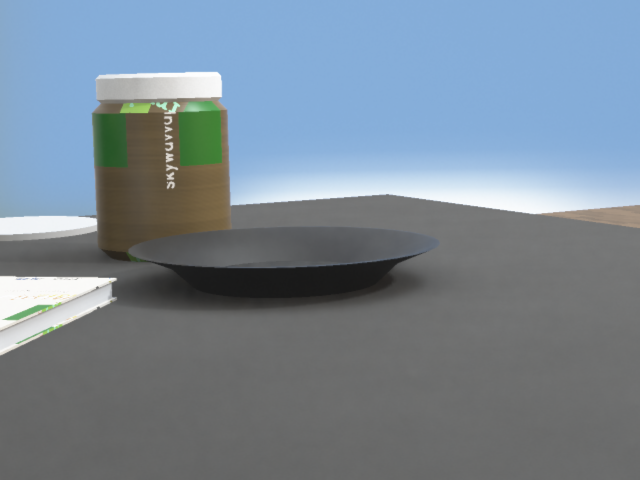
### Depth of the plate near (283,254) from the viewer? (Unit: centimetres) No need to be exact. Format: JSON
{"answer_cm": 60}

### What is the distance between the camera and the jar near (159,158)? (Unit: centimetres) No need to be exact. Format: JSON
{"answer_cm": 62}

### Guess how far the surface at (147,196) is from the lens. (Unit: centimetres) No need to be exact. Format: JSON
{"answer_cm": 62}

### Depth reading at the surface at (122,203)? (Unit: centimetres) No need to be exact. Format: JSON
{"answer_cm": 63}

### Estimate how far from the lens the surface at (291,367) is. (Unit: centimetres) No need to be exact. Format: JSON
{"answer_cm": 39}

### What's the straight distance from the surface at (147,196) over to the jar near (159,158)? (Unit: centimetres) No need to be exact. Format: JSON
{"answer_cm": 2}

